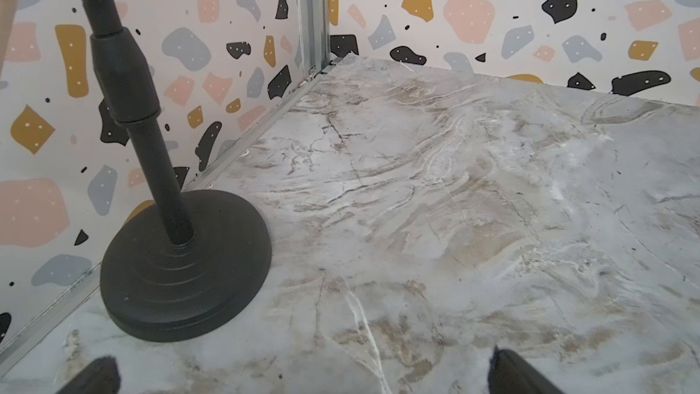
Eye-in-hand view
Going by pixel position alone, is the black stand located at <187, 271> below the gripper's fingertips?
No.
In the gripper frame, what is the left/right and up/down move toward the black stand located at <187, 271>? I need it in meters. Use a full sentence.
It's 0.072m to the left and 0.077m down in the gripper's frame.
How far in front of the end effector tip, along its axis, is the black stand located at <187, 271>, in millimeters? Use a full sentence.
Projected onto the approach axis, the distance from the fingertips to the black stand located at <187, 271> comes to 120mm.
